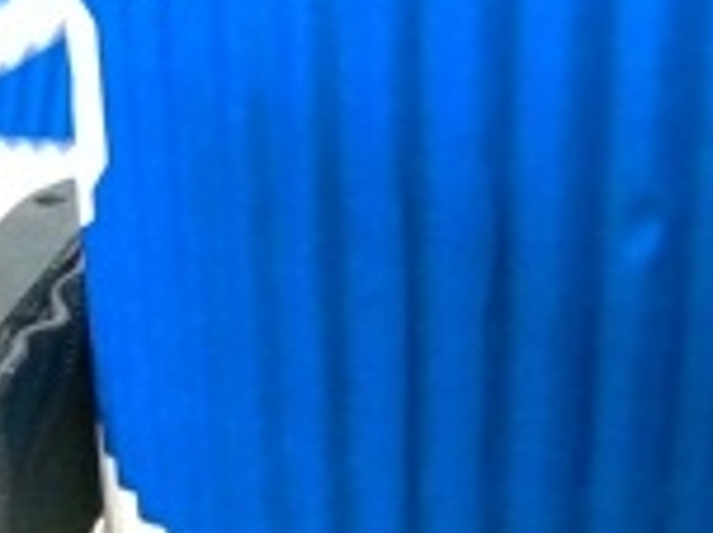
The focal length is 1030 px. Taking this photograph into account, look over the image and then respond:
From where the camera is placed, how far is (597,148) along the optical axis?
0.051m

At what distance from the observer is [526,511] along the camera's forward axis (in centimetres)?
5.9

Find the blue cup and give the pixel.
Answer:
(545, 134)

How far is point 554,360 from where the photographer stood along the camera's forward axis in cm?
5.6

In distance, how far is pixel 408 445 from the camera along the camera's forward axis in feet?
0.195

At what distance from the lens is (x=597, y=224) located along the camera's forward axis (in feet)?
0.173

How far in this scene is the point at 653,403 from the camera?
56 mm

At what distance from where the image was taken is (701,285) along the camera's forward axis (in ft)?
0.176

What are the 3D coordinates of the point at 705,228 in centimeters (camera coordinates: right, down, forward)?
(1.8, -0.2, 5.3)

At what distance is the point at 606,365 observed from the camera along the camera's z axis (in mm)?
55

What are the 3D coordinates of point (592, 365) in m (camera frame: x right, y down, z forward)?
(0.013, 0.005, 0.055)
